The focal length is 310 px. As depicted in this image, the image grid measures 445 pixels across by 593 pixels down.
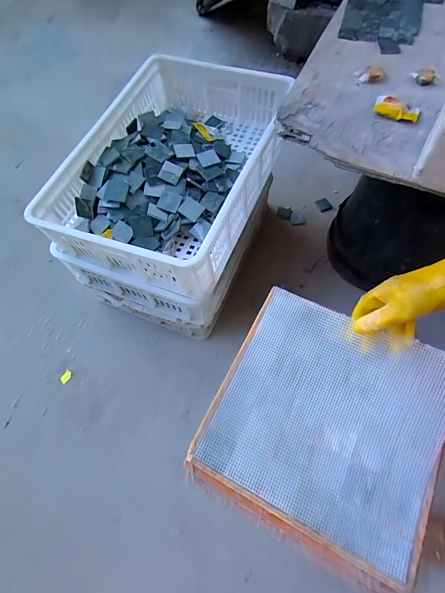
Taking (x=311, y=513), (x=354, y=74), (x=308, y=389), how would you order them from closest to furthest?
(x=311, y=513) → (x=308, y=389) → (x=354, y=74)

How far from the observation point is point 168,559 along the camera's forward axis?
2.344ft

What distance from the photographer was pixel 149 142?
793 millimetres

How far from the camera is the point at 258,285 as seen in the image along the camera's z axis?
1.02 meters

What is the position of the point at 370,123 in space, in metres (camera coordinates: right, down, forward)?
(0.313, -0.366, 0.656)

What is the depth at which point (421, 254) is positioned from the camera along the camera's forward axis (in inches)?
32.39

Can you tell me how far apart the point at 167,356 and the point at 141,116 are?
675 mm

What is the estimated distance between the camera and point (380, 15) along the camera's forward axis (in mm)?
951

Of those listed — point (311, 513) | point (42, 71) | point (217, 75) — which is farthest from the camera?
point (42, 71)

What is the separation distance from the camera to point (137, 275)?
0.70 m

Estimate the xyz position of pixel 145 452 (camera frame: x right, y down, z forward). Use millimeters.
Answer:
(-203, 414, 825)

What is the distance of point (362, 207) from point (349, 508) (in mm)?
722

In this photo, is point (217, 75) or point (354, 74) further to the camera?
point (217, 75)

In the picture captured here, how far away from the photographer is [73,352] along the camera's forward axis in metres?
0.94

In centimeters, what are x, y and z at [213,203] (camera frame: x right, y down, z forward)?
(-2.1, -22.6, 75.0)

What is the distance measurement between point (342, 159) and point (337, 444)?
1.657ft

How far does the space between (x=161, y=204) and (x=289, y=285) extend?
50.2 cm

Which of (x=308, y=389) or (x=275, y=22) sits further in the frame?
(x=275, y=22)

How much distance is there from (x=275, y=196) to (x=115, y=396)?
938mm

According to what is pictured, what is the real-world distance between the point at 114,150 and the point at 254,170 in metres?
0.34

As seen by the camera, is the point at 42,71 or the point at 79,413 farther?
the point at 42,71

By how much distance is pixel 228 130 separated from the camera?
2.997 feet

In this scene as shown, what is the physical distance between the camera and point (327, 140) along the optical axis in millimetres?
613
